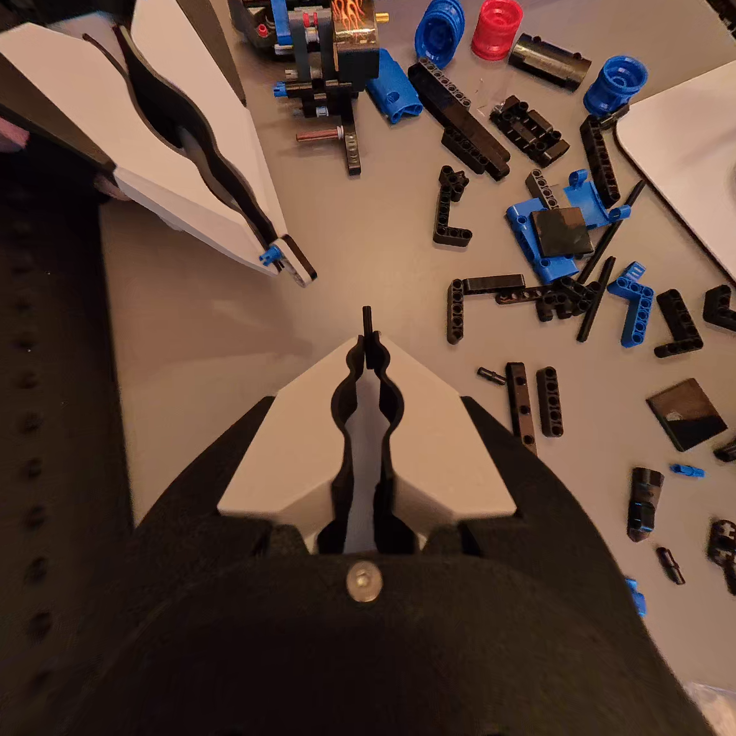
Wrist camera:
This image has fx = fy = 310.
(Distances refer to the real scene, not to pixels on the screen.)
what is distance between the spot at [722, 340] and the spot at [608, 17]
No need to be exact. 28 cm
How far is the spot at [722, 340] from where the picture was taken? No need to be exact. 19 cm
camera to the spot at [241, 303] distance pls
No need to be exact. 19 cm
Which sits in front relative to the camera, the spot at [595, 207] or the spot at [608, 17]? the spot at [595, 207]
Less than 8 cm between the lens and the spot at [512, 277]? no
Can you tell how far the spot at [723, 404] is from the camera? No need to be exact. 18 cm
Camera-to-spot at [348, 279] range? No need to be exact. 19 cm
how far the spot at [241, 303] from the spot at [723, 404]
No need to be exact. 29 cm
